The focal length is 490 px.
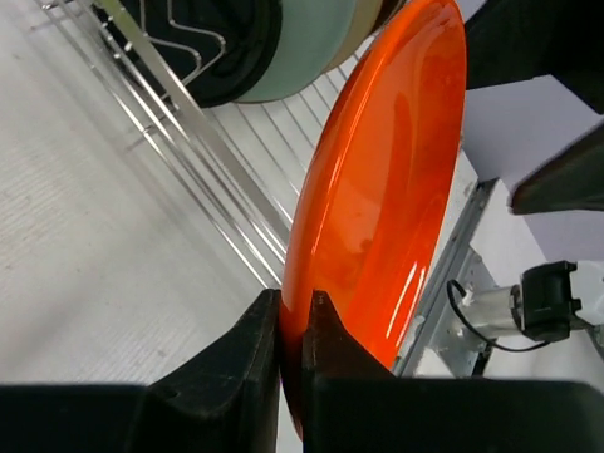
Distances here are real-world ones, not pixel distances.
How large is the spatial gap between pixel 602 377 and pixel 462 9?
78.2cm

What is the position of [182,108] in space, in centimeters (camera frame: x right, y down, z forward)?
(-7.7, -7.6, 32.1)

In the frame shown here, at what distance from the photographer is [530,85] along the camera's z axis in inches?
29.38

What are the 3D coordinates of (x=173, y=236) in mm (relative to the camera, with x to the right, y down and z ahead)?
(-105, 9, 407)

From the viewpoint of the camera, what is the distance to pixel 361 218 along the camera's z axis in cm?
20.1

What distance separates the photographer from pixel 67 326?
0.334m

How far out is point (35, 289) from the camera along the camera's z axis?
0.327 metres

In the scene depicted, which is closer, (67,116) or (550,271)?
(67,116)

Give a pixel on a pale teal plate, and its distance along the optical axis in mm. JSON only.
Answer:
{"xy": [309, 40], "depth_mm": 386}

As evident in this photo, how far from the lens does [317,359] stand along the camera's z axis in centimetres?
9.0

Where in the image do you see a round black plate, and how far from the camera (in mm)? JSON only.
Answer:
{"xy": [202, 9], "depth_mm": 371}

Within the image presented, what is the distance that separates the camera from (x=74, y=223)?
13.97 inches

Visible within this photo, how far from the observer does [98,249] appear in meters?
0.362

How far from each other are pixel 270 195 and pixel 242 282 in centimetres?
9.7

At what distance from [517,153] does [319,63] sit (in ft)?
1.797

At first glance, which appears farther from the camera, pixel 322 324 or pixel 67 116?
pixel 67 116

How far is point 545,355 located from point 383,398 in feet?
2.978

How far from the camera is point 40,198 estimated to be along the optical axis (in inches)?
13.55

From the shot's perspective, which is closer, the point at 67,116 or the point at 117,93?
the point at 67,116
